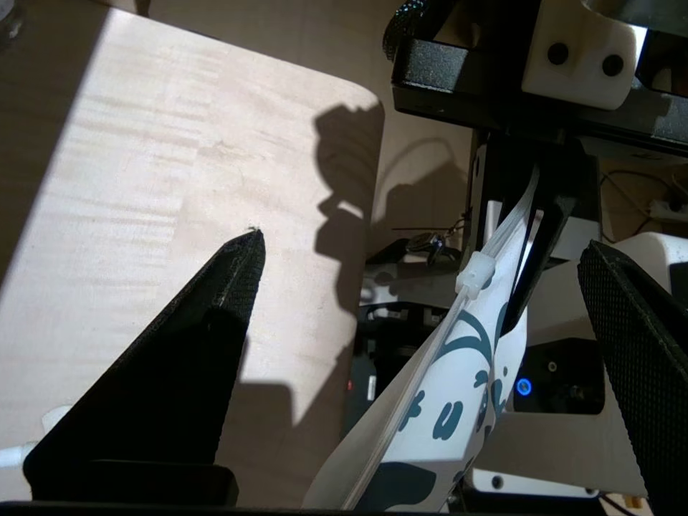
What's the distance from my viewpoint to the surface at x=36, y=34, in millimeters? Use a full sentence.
The surface at x=36, y=34 lies at roughly 314 mm from the camera.
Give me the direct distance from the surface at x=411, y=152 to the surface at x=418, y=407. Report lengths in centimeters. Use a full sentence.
In the real scene, the surface at x=411, y=152 and the surface at x=418, y=407 are separated by 114.0 cm, point to point.
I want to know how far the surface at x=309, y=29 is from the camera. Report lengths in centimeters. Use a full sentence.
The range from the camera to the surface at x=309, y=29 is 130.1 cm.
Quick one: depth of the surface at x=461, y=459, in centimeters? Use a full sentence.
The z-distance from the camera to the surface at x=461, y=459 is 14.7 cm.
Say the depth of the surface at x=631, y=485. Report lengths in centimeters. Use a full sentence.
The surface at x=631, y=485 has a depth from the camera of 22.0 cm.
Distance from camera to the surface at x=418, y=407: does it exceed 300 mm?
no
